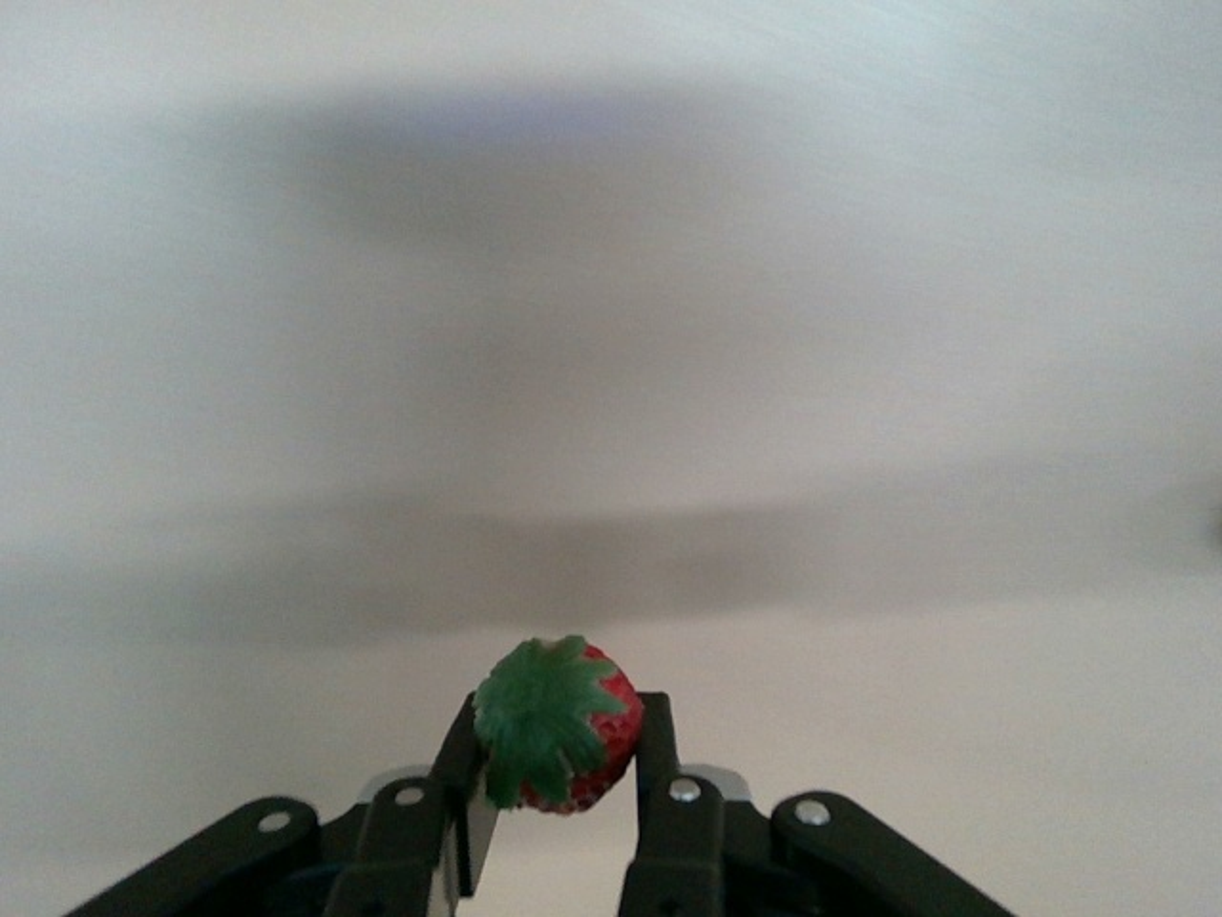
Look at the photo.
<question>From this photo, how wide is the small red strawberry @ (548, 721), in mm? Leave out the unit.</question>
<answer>31</answer>
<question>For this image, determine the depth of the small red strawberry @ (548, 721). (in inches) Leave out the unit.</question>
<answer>5.3</answer>
